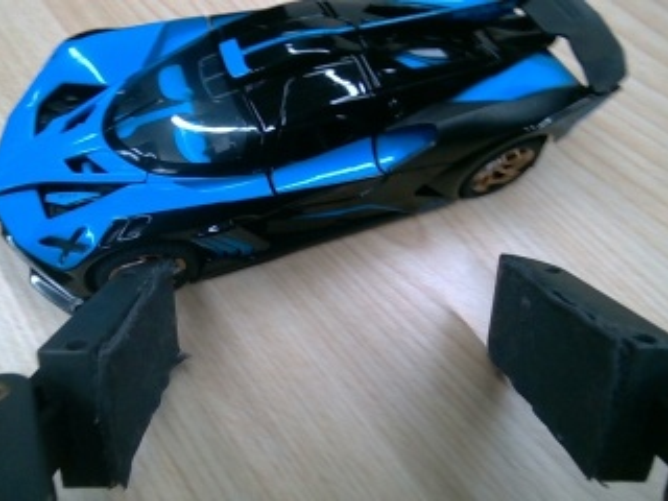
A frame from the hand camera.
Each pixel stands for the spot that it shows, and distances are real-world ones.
distance from the spot at 203,44 to the spot at 600,468 is roughly 4 inches
Checking the spot at 422,243 against the spot at 203,44, the one with less depth is the spot at 203,44.
Looking through the camera, the spot at 493,188 is about 5 inches away.
The distance from the camera to the spot at 251,42 comes out to 4 inches.
Depth comparison of the spot at 236,364 and the spot at 600,468: the farther is the spot at 236,364.
Looking through the camera, the spot at 374,276 is about 5 inches away.
The straight-line distance between the spot at 422,243 and the spot at 493,188 is 1 inch.
